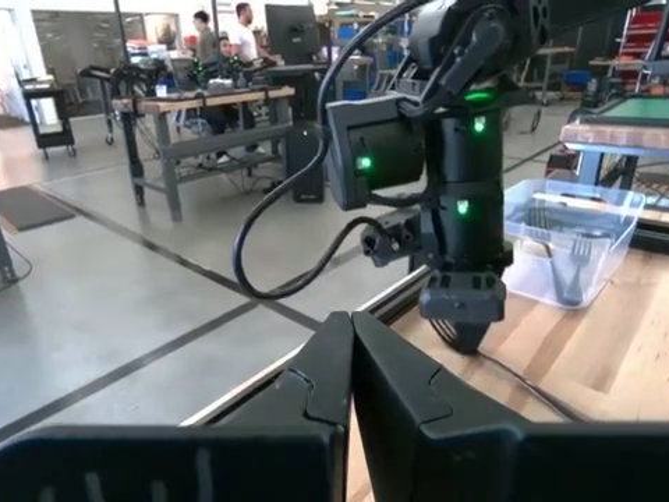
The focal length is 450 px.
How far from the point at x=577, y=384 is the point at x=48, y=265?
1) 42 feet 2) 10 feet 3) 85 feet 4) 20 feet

2)

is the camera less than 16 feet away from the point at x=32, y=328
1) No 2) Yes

2)

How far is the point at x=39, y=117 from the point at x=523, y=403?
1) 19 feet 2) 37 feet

1)

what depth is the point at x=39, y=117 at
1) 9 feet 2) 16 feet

2)

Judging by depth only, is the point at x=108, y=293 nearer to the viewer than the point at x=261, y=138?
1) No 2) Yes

2)

